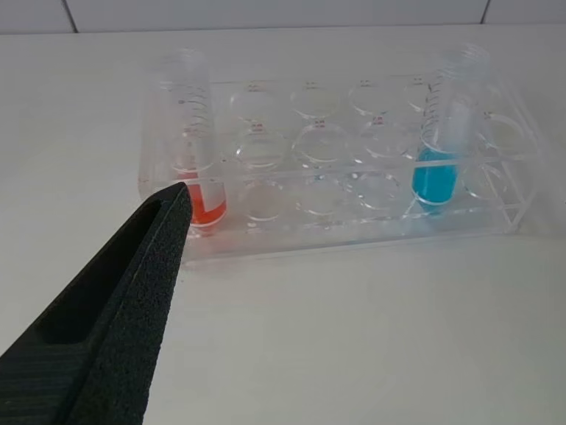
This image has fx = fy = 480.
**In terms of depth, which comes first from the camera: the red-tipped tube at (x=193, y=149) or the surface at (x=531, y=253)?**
the red-tipped tube at (x=193, y=149)

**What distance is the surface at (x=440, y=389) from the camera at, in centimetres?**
about 26.6 cm

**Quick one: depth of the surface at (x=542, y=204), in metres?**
about 0.342 m

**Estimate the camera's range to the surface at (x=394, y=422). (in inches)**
about 10.1 in

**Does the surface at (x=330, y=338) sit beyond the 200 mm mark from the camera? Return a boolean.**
true

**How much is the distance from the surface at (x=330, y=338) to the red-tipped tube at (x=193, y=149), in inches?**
about 5.3 in

